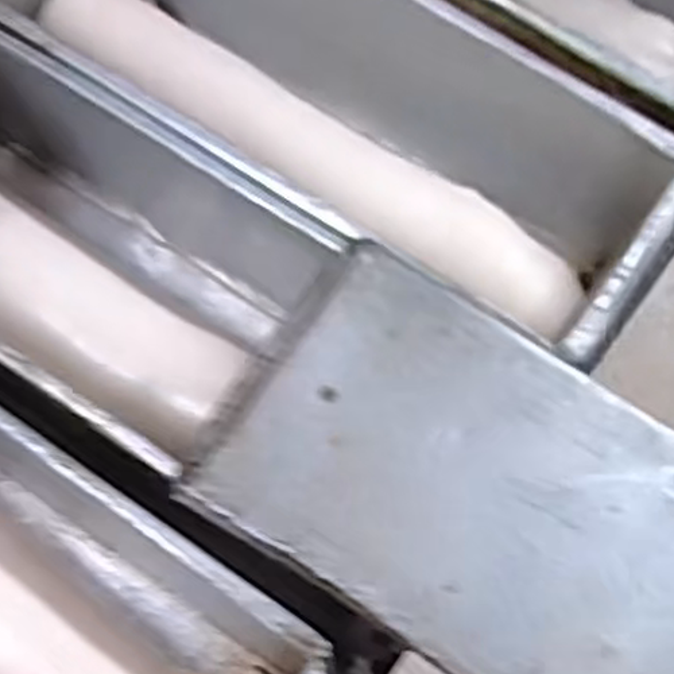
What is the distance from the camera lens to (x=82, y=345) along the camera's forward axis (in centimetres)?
46.3

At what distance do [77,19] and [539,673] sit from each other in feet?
1.332

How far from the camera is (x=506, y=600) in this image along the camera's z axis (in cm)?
35.5

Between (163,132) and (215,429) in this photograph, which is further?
(163,132)

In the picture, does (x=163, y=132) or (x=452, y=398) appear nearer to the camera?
(x=452, y=398)

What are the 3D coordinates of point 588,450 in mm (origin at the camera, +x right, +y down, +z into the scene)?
(98, 47, 388)

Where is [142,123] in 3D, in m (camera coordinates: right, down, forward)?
(-0.089, -0.093, 0.447)

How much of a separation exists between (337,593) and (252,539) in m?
0.039

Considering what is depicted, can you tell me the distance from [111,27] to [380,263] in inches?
8.86

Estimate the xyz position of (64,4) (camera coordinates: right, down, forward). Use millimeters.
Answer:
(-147, -172, 538)

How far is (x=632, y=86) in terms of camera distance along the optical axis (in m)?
0.502

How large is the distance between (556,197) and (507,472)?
0.213 metres

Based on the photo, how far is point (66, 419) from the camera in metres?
0.377

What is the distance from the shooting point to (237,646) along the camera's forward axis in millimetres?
429

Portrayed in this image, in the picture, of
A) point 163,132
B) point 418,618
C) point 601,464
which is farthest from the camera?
point 163,132

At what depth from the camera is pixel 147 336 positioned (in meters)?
0.468

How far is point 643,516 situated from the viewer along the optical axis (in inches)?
14.82

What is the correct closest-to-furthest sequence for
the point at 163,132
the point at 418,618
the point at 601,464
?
1. the point at 418,618
2. the point at 601,464
3. the point at 163,132

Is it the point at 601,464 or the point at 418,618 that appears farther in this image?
the point at 601,464

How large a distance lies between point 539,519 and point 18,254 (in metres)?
0.275

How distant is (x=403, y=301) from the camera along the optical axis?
409 mm

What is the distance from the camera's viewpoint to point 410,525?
14.45 inches

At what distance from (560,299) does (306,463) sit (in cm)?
17.6
